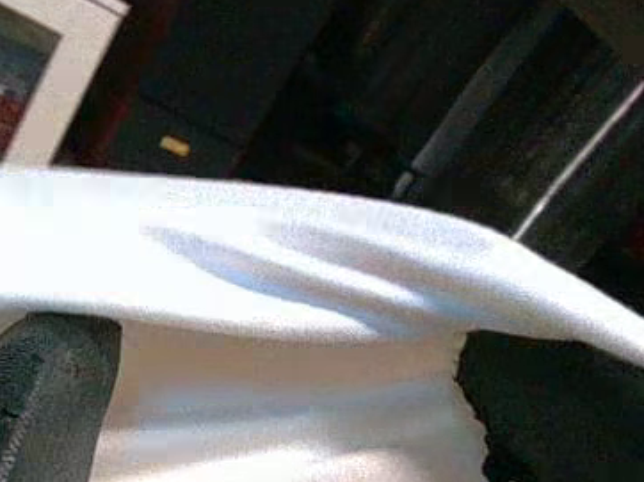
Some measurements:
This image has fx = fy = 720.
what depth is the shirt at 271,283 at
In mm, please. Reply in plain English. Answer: Roughly 96 mm.
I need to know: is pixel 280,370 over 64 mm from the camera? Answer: Yes
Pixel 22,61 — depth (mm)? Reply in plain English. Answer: 1045 mm.
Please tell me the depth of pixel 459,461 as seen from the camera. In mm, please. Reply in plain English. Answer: Estimated at 101 mm.
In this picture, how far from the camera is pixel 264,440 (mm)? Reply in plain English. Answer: Approximately 105 mm.
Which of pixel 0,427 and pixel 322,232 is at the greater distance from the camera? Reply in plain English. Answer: pixel 322,232
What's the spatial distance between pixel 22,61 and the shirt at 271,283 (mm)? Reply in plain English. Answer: My estimate is 1085 mm.
